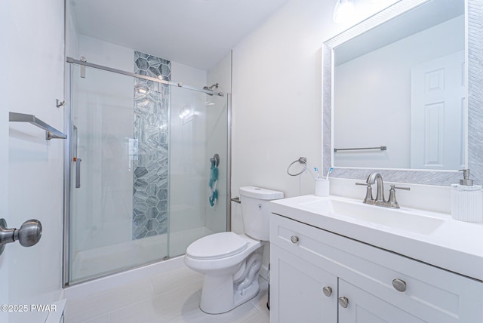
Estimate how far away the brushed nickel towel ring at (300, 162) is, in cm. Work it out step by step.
Opposite edges: (287, 173), (307, 162)
Real span ≈ 17.1 cm
Span in the image = √((307 - 287)² + (173 - 162)²) = 23 px
Focal length ≈ 190 px
Distance = focal length · real span / span in the image = 190 · 17.1 / 23 = 141.3 cm
